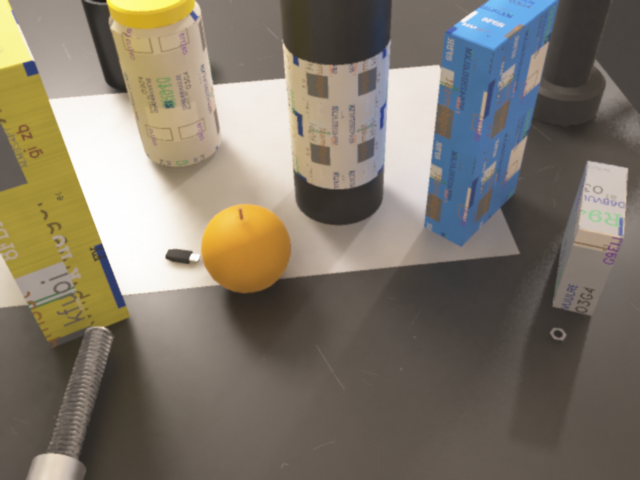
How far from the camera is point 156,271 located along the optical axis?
535mm

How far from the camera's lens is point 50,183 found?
401mm

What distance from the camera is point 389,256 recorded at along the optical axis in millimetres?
538

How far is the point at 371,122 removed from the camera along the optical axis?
50.0 cm

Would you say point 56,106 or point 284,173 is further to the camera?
point 56,106

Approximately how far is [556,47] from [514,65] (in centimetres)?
19.0

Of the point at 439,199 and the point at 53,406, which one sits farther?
the point at 439,199

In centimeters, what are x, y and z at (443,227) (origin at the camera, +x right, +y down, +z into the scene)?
(9.8, -1.0, 54.2)

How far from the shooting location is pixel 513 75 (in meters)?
0.458

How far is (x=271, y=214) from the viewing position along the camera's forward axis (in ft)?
1.634

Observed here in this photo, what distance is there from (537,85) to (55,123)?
13.16 inches

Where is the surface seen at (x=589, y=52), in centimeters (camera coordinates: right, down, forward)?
(23.9, -16.6, 60.6)

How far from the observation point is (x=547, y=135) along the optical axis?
63.8 centimetres

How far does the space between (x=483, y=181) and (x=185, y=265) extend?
0.781 feet

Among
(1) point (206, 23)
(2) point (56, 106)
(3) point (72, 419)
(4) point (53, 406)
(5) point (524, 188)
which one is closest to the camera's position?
(3) point (72, 419)

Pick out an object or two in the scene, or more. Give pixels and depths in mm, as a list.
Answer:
- plug [182,256]: 537 mm

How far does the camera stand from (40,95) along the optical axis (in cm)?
36.4

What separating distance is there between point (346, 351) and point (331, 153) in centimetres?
14.6
